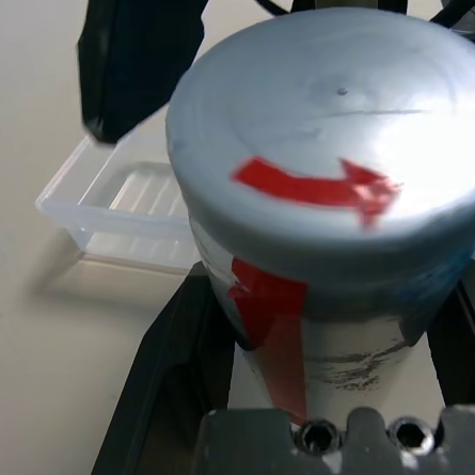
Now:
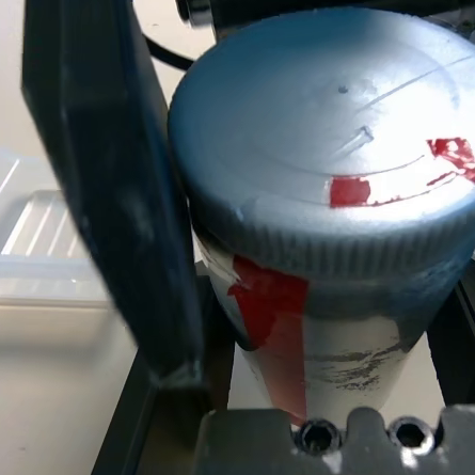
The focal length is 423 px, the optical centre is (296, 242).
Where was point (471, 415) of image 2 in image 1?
on the gripper
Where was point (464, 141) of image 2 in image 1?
moved
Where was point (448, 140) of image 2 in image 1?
moved
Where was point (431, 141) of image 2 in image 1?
moved
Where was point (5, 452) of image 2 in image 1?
[95, 392]
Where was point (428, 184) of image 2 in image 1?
moved
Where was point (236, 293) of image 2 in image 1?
on the gripper
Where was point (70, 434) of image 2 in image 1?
hidden
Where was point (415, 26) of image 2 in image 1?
moved
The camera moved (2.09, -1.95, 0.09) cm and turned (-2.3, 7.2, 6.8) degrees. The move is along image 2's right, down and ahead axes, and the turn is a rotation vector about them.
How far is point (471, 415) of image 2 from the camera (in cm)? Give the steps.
In image 1: it moves with the camera, so can't triangulate
Estimated depth ≈ 6.8 cm
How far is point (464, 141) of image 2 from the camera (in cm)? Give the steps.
In image 1: it moved, so can't triangulate
Estimated depth ≈ 7.0 cm
